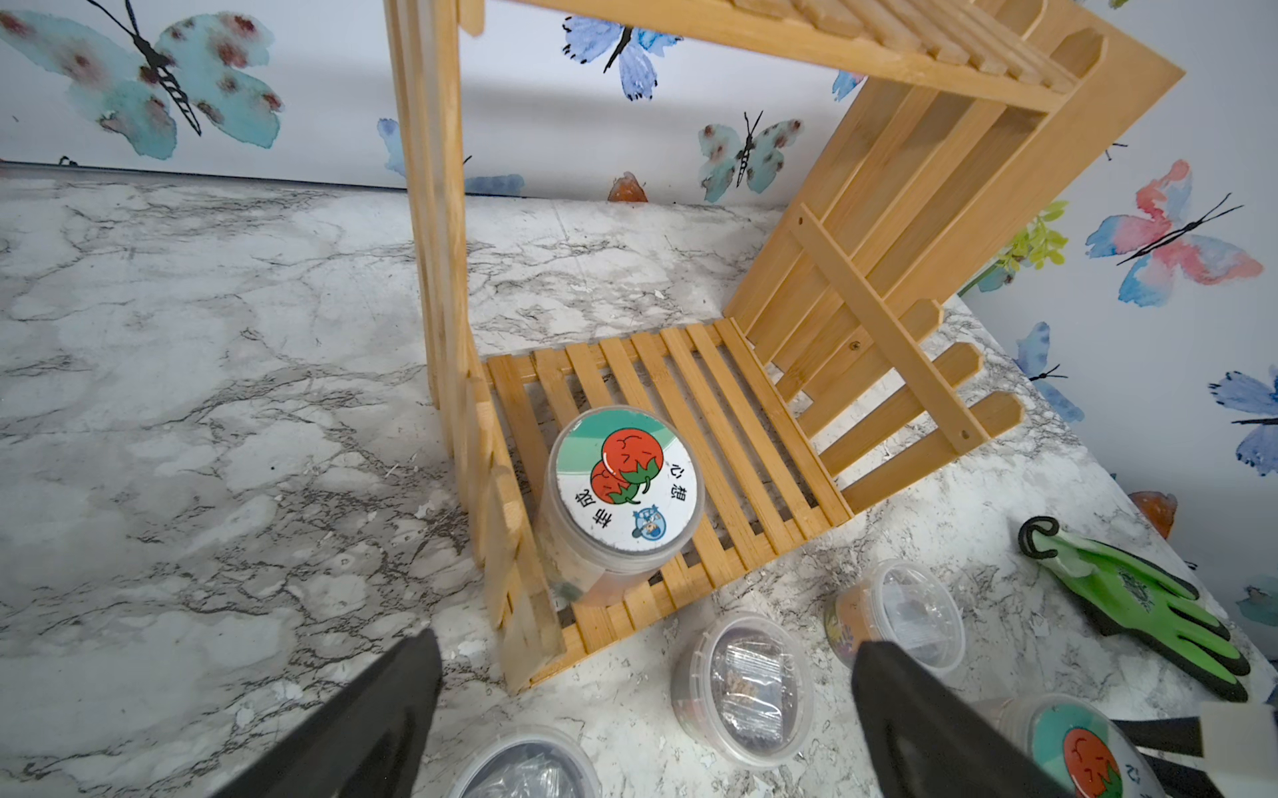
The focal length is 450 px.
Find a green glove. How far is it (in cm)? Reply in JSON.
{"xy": [1138, 600], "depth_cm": 43.5}
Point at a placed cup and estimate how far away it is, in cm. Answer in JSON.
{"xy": [898, 605], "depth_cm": 29.8}
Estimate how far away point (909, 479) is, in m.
0.33
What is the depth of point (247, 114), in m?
0.36
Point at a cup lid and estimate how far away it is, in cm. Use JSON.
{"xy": [628, 480], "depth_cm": 22.6}
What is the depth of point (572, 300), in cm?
42.9
